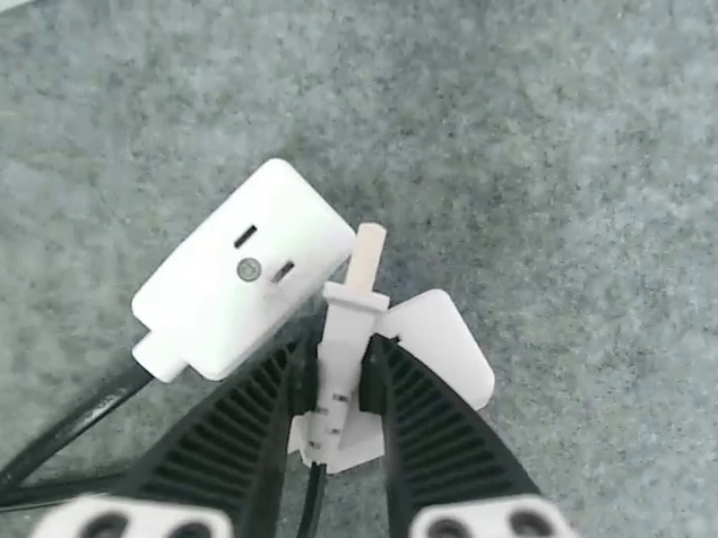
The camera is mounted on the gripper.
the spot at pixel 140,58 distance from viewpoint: 13.7 cm
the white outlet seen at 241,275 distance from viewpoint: 12.0 cm
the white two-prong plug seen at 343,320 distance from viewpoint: 12.0 cm
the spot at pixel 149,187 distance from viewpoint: 13.7 cm
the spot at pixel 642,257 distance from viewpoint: 15.3 cm
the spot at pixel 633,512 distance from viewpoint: 15.5 cm
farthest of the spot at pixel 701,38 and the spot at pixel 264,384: the spot at pixel 701,38
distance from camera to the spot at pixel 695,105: 15.4 cm
